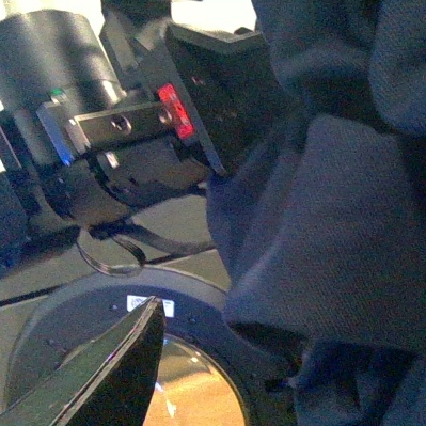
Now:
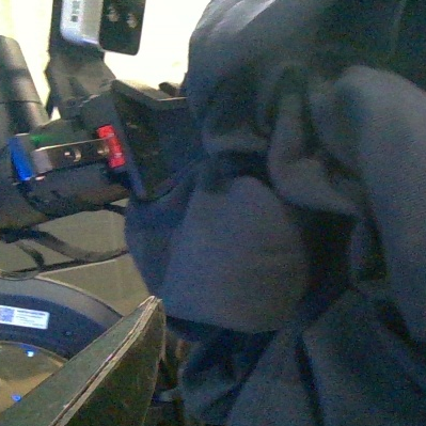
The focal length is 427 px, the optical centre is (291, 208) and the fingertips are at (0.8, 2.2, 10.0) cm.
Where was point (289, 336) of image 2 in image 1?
out of view
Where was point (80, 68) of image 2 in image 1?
[142, 27]
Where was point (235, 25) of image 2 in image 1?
out of view
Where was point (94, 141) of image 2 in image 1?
[151, 106]
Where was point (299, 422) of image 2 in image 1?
out of view
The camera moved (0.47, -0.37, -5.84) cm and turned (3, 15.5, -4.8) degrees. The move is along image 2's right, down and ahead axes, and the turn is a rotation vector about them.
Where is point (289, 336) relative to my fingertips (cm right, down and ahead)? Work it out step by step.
Same point in image 1: out of view, so can't triangulate
Depth by eye ≈ 18.0 cm
Right of the camera = (x − centre x) × depth / focal length = (289 − 291) × 18.0 / 427 = -0.1 cm
Down from the camera = (y − centre y) × depth / focal length = (336 − 208) × 18.0 / 427 = 5.4 cm
From the fingertips = (right, down, depth) − fingertips = (-0.1, 5.4, 18.0) − (0.8, 2.2, 10.0) = (-0.9, 3.2, 8.0) cm
Is that point where the fingertips would close? no
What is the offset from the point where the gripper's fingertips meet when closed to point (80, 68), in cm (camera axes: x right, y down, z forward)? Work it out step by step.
Same point in image 1: (142, 27)
Lens distortion: small
With the camera's turn undone = (142, 27) rotated by (-3, -15.5, 4.8) degrees = (19, 11)
Shift in x = 19 − 80 = -61 px
Pixels from centre = 19 − 291 = -272 px
Depth = (focal length × move right − pixels from centre × move ahead) / shift = (427 × 0.47 − (-272) × (-5.84)) / (-61) = (200.69 − 1588.48) / (-61) = -1387.79 / (-61) = 22.8 cm
Right of the camera = (x − centre x) × depth / focal length = (80 − 291) × 22.8 / 427 = -11.3 cm
Down from the camera = (y − centre y) × depth / focal length = (68 − 208) × 22.8 / 427 = -7.5 cm
From the fingertips = (right, down, depth) − fingertips = (-11.3, -7.5, 22.8) − (0.8, 2.2, 10.0) = (-12.1, -9.7, 12.8) cm
Is that point where the fingertips would close? no
